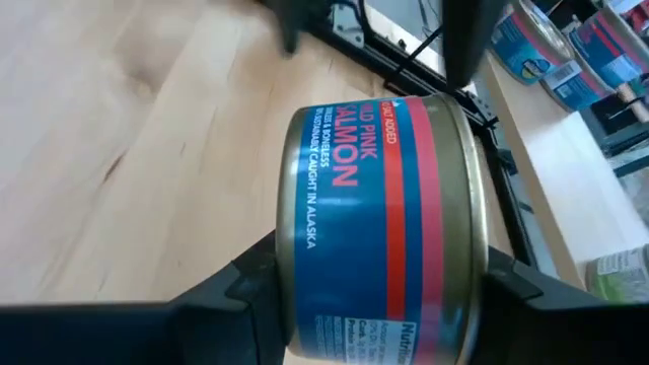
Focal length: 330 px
Operator: what is distance of the salmon tin located at (x=380, y=228) to the camera
Robot: 7.0cm.
Operator: Report the depth value at the point at (x=344, y=279).
Robot: 7.1cm.
Operator: Distance of the point at (x=142, y=197) from the lens?
Robot: 22.8cm.
Operator: Which is the more distant of the point at (x=349, y=34) and the point at (x=197, y=227)?
Robot: The point at (x=349, y=34).
Operator: Which is farther away in this picture, the point at (x=266, y=329) or the point at (x=543, y=233)?
Robot: The point at (x=543, y=233).
